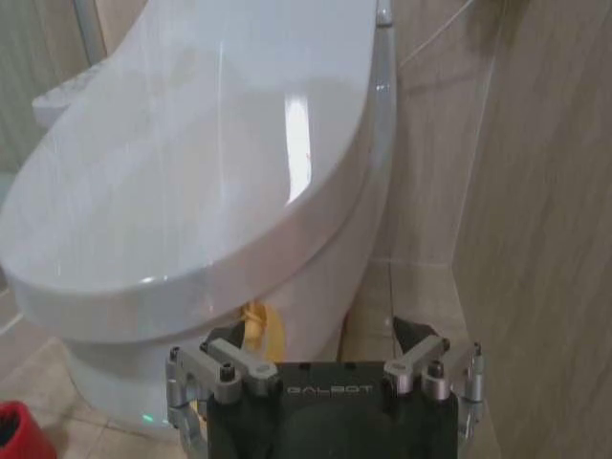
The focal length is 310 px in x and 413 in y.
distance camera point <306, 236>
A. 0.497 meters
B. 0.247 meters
B
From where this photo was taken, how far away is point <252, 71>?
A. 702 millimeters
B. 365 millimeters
B
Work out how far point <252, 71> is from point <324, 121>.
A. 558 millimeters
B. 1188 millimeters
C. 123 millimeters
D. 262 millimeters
C
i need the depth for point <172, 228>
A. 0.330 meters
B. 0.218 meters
B
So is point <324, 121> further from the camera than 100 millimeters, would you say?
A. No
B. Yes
B
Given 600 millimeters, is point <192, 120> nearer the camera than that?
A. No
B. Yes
B
